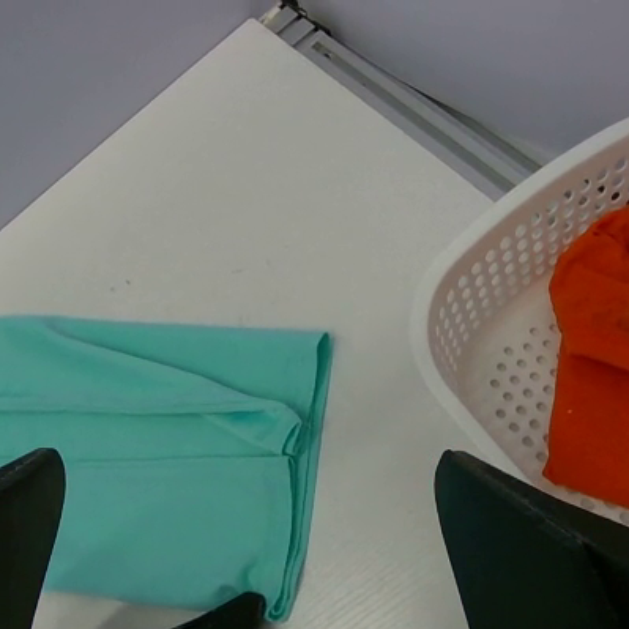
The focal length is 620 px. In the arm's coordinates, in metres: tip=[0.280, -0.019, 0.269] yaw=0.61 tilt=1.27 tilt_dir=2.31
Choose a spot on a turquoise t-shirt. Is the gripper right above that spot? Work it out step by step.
Turquoise t-shirt: pixel (183, 429)
Where the gripper would land: (414, 557)
Gap right in the picture: about -0.163 m
Gap up in the picture: about 0.100 m
Picture right, in the arm's axes = (cos(yaw), sin(yaw)) = (cos(0.61), sin(0.61)) = (0.820, 0.573)
Picture up, in the arm's axes = (-sin(yaw), cos(yaw)) = (-0.573, 0.820)
Move = gap right * picture right + gap up * picture up = -0.163 * (0.820, 0.573) + 0.100 * (-0.573, 0.820) = (-0.191, -0.011) m
New position = tip + move = (0.280, -0.019) + (-0.191, -0.011) = (0.089, -0.030) m
Length of the move = sqrt((-0.191)^2 + (-0.011)^2) = 0.191 m
Lined up (within 0.02 m)? 0.191 >= 0.02, so no
